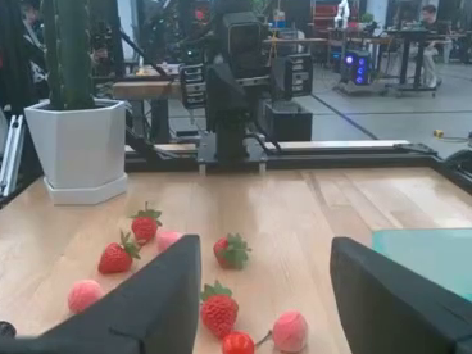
If a cursor that belongs on the small red strawberry near (116, 259) sat on the pink fruit near (289, 330) instead, which way would it be off, left or right? Right.
In a horizontally flipped copy of this photo, which side would the pink fruit near (289, 330) be on compared with the small red strawberry near (116, 259), left or right? Left.
